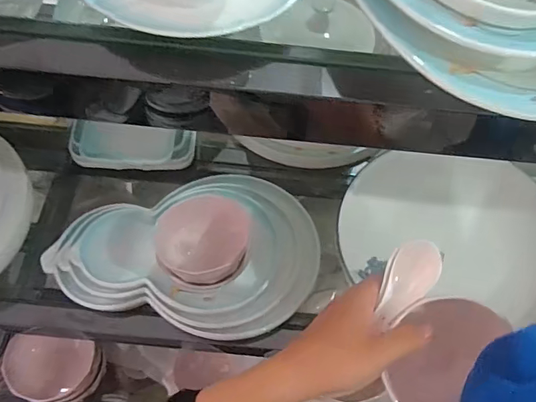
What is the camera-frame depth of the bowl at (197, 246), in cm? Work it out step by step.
Edges: (154, 240), (249, 240)
Physical span across the line of sight ≈ 12.2 cm
Span in pixels = 249 − 154 = 95 px
Focal length ≈ 460 px
Depth = focal length × physical span / span in pixels = 460 × 12.2 / 95 = 59.1 cm
